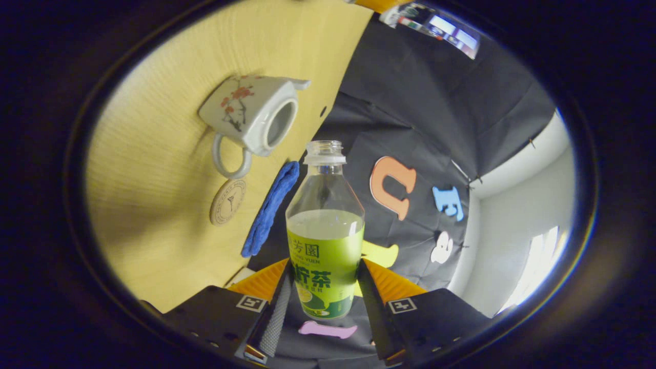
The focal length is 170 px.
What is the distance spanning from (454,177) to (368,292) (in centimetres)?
153.0

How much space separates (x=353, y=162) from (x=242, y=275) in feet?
2.482

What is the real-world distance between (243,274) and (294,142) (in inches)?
21.54

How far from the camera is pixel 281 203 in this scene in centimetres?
66.4

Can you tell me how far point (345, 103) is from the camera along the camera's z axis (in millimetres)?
936

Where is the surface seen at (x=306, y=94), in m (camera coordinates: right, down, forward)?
(-0.058, -0.274, 0.353)

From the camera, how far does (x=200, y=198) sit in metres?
0.165

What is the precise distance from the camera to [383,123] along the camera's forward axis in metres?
0.984

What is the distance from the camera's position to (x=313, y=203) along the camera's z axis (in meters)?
0.112

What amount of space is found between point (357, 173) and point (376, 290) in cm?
75.8

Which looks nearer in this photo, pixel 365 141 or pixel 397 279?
pixel 397 279

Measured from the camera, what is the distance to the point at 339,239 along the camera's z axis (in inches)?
4.09

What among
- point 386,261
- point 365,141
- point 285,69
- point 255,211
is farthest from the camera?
point 365,141

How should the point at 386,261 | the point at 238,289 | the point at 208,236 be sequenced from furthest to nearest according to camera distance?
the point at 386,261 → the point at 208,236 → the point at 238,289

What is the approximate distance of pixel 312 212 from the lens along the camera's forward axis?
108mm

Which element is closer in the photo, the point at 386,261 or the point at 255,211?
the point at 255,211

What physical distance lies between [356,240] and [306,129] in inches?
22.05

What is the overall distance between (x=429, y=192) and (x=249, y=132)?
1.141 meters

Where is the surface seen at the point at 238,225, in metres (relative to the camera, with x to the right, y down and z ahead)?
(-0.223, 0.103, 0.350)

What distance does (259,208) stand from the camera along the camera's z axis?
459 millimetres

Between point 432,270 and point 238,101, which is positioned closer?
point 238,101

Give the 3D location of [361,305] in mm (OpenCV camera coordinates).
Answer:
(152, 641, 593)

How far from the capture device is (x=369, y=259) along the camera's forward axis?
69.2cm
